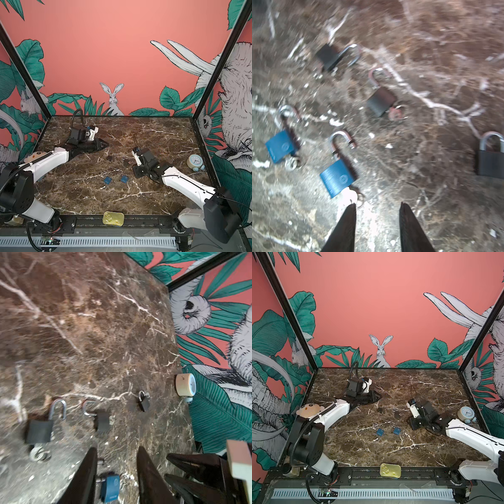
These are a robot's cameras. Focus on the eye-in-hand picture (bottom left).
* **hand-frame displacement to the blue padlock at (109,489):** Left by 0.01 meters, down by 0.20 meters and forward by 0.08 meters.
